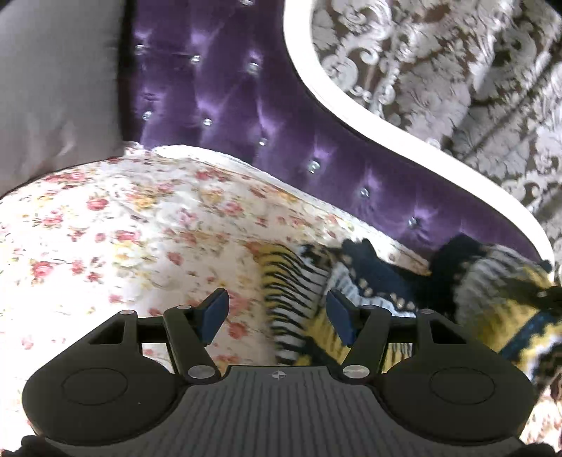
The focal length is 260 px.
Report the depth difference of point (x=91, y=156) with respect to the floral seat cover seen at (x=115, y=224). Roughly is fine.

Roughly 44mm

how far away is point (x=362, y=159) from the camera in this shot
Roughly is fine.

Roughly 374mm

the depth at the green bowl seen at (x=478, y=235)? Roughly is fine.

No green bowl visible

